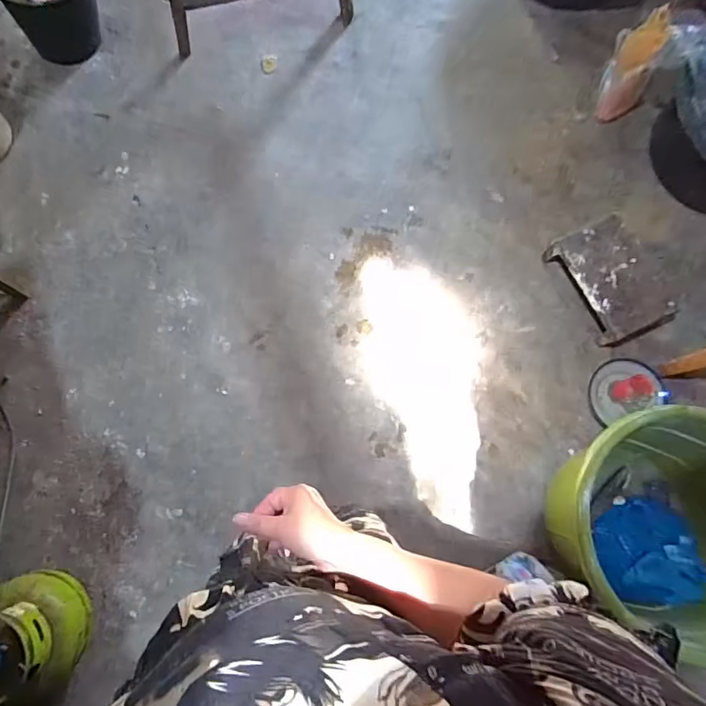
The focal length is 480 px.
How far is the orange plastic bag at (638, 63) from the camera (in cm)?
137.5
